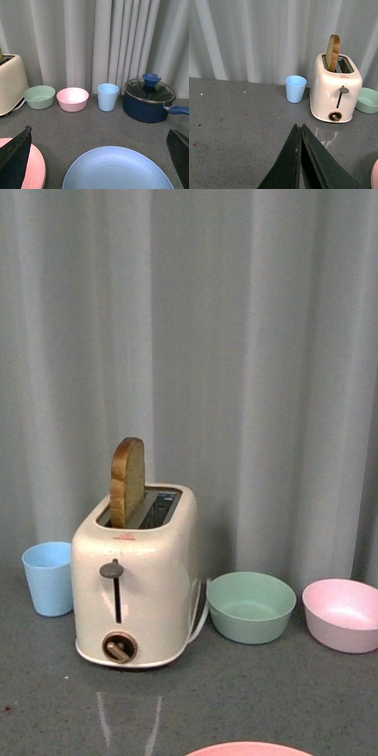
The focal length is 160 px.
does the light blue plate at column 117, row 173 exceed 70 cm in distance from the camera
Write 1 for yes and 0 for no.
0
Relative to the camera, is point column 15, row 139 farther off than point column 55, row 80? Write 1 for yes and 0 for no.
0
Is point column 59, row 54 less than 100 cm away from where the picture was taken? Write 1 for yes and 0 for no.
1
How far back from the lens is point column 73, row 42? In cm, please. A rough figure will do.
Around 58 cm.
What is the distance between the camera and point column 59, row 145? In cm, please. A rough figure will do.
44 cm.
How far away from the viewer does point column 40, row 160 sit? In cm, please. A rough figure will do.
About 36 cm from the camera.
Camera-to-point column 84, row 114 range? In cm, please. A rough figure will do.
It's roughly 57 cm from the lens.
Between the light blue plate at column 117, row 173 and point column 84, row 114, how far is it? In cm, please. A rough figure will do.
It comes to 24 cm.
